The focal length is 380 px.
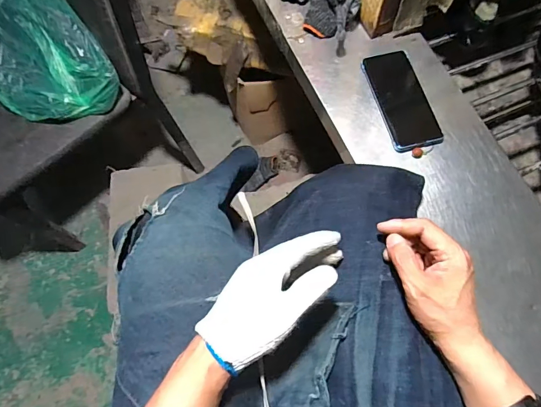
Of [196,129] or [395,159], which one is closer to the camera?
[395,159]

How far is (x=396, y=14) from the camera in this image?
0.549 meters

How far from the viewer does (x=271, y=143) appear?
1.223 meters

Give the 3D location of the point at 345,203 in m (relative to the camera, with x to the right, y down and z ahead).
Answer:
(0.088, 0.000, 0.437)

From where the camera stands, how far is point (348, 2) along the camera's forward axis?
1.839ft

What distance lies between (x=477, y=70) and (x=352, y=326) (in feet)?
1.906

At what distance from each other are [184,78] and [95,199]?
52.6cm

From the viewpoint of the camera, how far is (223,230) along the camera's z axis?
17.15 inches

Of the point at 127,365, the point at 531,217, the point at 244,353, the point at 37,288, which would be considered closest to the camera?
the point at 244,353

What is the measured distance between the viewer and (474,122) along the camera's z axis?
1.778ft

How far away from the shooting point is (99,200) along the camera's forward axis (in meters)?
1.232

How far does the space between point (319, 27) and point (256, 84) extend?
457 mm

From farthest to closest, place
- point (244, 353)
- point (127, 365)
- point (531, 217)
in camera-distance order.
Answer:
point (531, 217) → point (127, 365) → point (244, 353)

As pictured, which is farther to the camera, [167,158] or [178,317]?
[167,158]

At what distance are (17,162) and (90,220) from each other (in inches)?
15.84

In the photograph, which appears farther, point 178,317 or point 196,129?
point 196,129

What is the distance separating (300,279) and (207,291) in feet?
0.332

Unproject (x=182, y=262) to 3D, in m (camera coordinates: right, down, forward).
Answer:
(-0.088, 0.060, 0.394)

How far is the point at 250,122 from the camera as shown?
114.1cm

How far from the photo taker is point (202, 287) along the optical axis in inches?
15.45

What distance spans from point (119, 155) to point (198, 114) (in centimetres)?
29.1

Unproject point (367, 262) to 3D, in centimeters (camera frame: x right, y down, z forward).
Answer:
(10.7, 6.5, 40.9)

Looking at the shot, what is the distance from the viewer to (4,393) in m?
1.068
